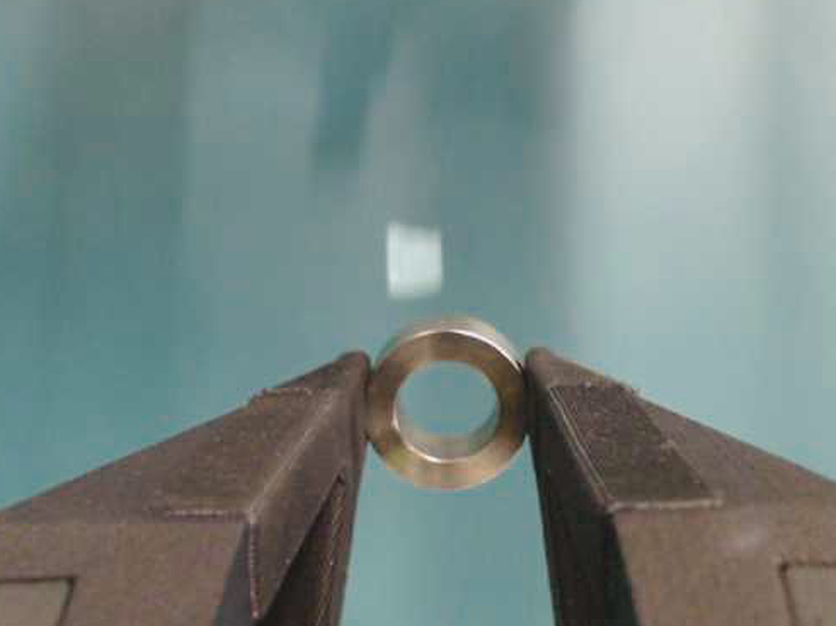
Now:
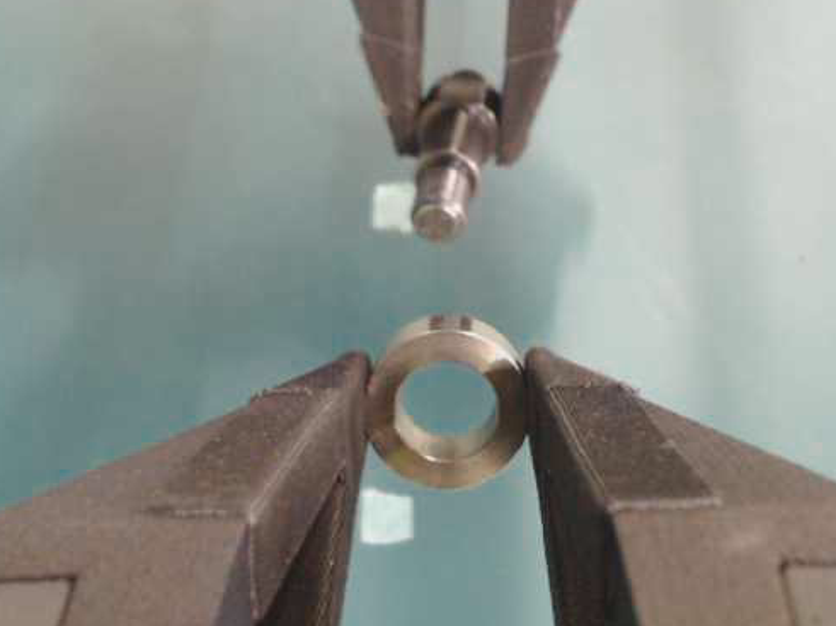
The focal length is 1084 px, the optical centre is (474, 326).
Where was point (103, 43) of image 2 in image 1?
out of view
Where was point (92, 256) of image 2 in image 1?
[156, 56]
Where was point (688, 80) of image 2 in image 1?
out of view
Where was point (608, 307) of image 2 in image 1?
[709, 86]
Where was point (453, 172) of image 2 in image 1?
moved
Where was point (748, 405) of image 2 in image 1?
out of view
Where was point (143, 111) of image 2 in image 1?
out of view
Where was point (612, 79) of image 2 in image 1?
out of view
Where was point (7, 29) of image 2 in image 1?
out of view
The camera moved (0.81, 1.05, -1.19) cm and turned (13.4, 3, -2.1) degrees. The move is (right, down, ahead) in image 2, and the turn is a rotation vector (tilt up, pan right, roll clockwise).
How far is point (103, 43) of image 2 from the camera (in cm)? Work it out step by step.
In image 1: out of view, so can't triangulate
Estimated depth: about 27.2 cm
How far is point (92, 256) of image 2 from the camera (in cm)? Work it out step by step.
In image 1: (156, 56)
Lens distortion: small
Without the rotation = (156, 56) rotated by (-13.4, -3, 2.1) degrees = (110, 300)
Disparity in y = 300 - 256 = 44 px
Pixels from centre = 300 - 326 = -26 px
Depth = (focal length * move down - pixels from centre * move ahead) / disparity = (1084 * 1.05 - (-26) * (-1.19)) / 44 = (1138.2 - 30.94) / 44 = 1107.26 / 44 = 25.2 cm
